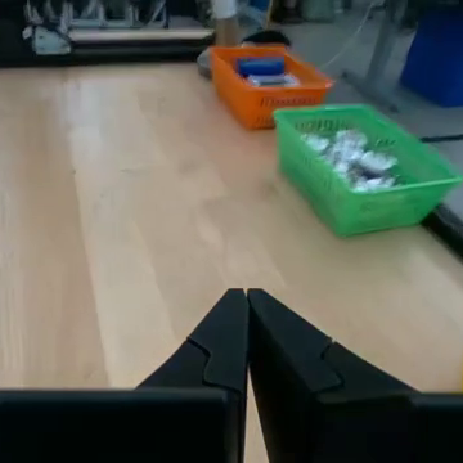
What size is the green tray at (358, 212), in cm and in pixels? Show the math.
Physical span ≈ 16.1 cm
Edges: (302, 108), (417, 223)
Apparent span = √((417 - 302)² + (223 - 108)²) = 163 px
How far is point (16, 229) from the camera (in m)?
0.344
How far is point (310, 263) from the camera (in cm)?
33.8
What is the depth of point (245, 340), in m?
0.075
